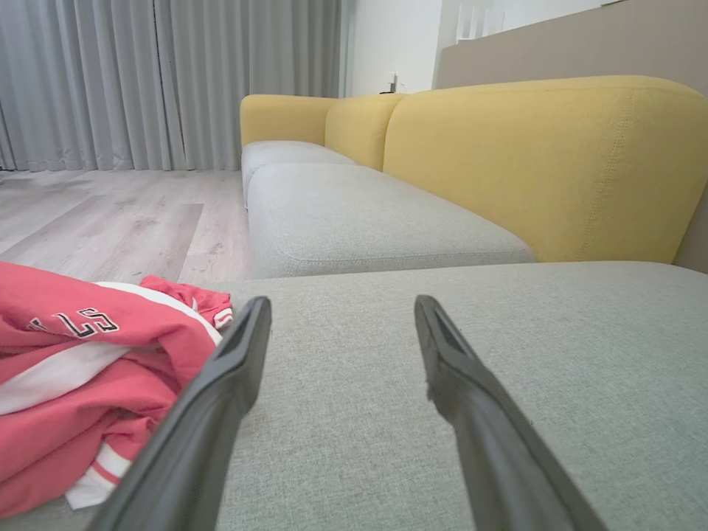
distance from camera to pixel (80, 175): 280 cm
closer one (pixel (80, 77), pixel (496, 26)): pixel (496, 26)
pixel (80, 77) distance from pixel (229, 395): 384 cm
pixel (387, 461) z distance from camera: 21 cm
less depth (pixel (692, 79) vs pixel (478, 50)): pixel (692, 79)
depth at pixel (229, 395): 7 cm
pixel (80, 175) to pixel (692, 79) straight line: 357 cm
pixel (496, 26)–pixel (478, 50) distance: 37 cm
